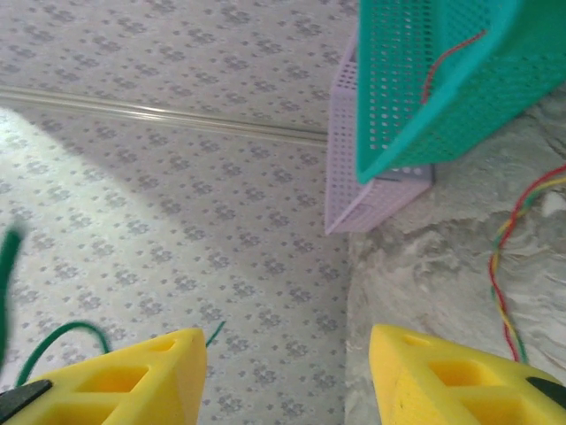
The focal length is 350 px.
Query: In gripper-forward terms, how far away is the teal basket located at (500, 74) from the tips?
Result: 17.1 centimeters
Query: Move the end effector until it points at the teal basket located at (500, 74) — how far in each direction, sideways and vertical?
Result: Right by 14.1 centimeters, up by 5.8 centimeters
